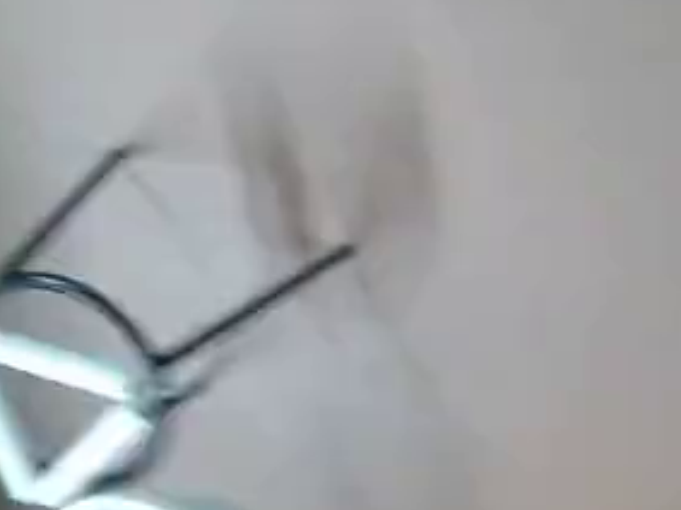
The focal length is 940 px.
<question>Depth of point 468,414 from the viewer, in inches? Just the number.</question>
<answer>16.4</answer>
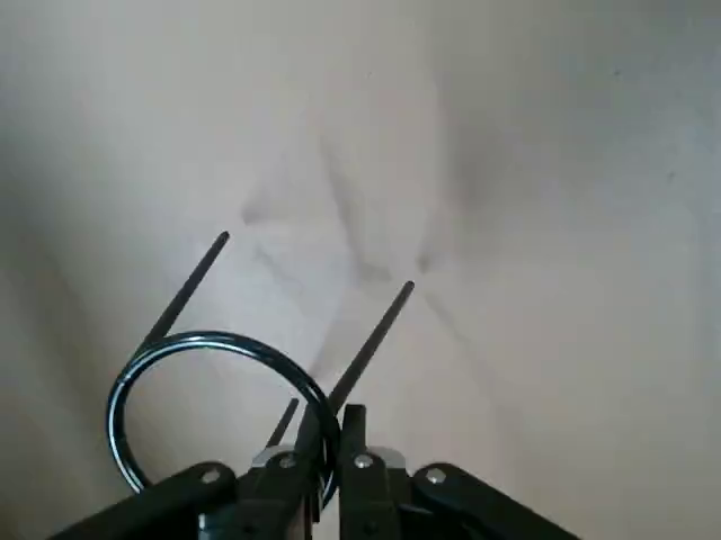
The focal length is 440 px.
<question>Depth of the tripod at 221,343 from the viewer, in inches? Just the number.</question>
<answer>5.4</answer>
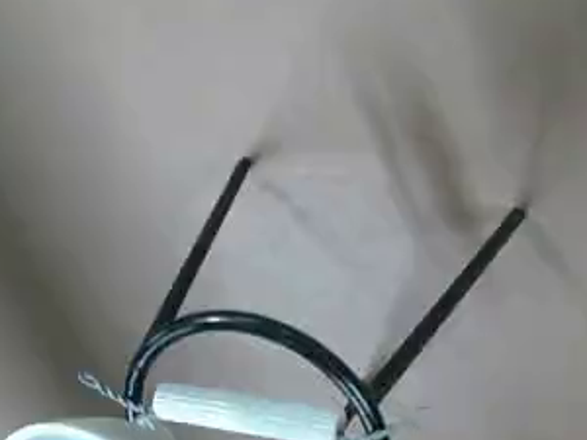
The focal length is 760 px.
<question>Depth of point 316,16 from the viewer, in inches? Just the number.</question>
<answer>11.4</answer>
